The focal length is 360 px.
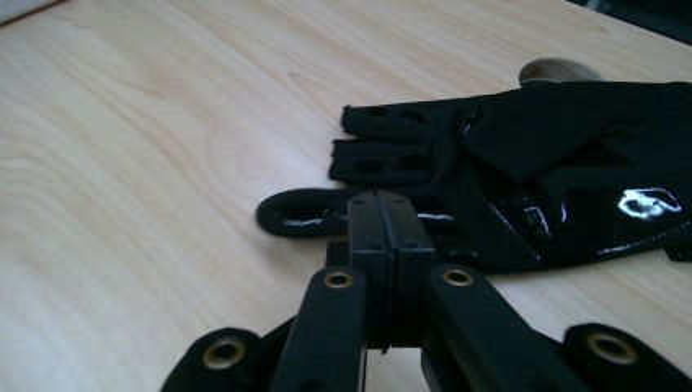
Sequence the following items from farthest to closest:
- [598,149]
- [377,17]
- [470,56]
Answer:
[377,17]
[470,56]
[598,149]

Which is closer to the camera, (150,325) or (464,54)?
(150,325)

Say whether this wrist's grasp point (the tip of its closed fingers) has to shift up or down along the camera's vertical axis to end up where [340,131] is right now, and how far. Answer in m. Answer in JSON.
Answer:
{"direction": "up", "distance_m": 0.040}

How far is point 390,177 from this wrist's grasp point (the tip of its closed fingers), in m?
0.041

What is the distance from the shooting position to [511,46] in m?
0.224

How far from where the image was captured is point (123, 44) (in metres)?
0.228

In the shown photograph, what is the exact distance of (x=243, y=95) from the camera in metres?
0.201

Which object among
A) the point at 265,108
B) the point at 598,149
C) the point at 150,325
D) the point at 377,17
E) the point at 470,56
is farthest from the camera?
the point at 377,17

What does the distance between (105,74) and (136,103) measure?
3.8cm

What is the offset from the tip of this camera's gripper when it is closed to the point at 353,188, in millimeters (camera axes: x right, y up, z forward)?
(-5, 10, 38)

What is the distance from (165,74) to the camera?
0.212m

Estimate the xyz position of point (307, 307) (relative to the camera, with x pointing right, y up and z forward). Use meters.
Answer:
(-0.006, -0.019, 0.061)

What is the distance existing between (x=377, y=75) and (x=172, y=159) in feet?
0.402

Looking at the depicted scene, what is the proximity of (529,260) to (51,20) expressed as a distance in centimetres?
32.7

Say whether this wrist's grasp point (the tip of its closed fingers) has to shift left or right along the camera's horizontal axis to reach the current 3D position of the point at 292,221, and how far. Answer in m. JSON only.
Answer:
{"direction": "left", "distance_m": 0.029}

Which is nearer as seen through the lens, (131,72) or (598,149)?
(598,149)

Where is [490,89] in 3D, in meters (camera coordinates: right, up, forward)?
(0.083, 0.061, 0.203)

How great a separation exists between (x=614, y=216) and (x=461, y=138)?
0.227ft

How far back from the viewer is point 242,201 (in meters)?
0.163

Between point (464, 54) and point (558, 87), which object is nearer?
point (558, 87)

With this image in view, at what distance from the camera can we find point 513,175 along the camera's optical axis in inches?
5.88

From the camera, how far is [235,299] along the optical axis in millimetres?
139

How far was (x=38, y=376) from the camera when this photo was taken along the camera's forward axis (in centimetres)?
12.5

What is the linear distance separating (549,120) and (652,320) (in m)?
0.091

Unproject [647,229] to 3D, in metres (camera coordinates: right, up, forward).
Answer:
(0.121, -0.014, 0.141)

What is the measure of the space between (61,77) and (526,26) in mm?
295

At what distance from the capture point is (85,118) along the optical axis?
0.193 m
